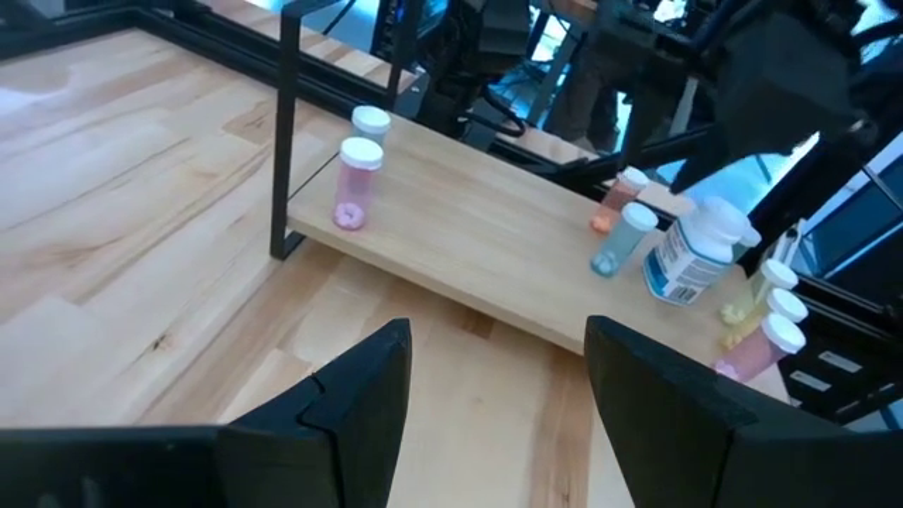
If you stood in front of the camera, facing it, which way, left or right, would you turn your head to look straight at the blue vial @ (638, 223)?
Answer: left
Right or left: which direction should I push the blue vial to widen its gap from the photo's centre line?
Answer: right
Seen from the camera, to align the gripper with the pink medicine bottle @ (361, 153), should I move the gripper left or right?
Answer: left
